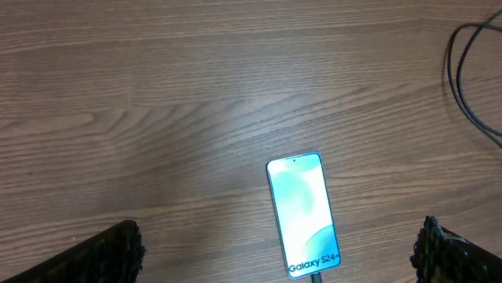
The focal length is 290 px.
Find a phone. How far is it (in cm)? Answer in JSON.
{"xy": [304, 215], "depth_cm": 39.1}
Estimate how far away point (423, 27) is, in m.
0.463
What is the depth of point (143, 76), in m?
0.371
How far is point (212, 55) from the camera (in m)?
0.391
